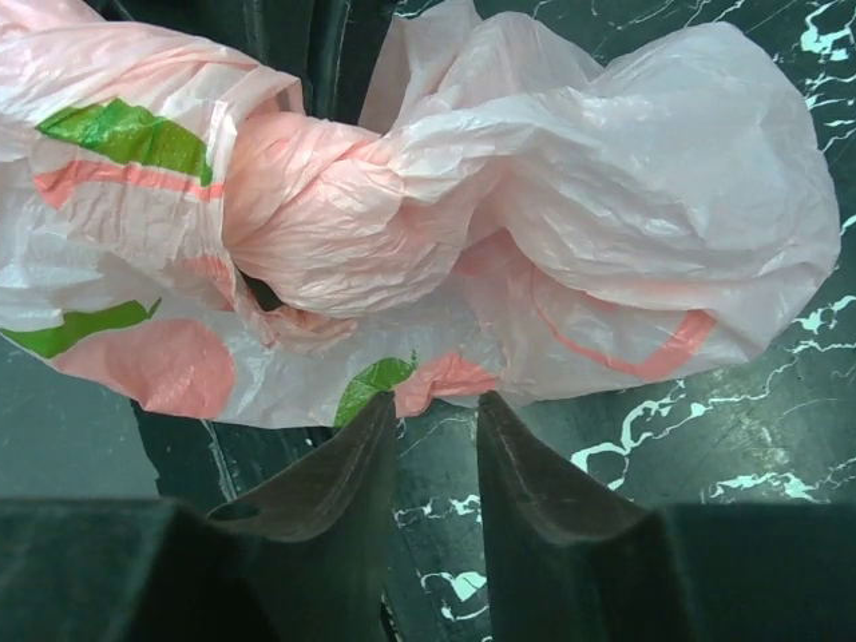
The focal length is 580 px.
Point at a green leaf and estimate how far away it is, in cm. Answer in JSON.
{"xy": [117, 127], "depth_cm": 10.9}
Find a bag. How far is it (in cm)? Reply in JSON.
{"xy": [553, 240], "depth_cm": 15.3}
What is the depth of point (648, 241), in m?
0.152
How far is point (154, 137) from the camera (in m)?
0.110
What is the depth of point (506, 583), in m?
0.085
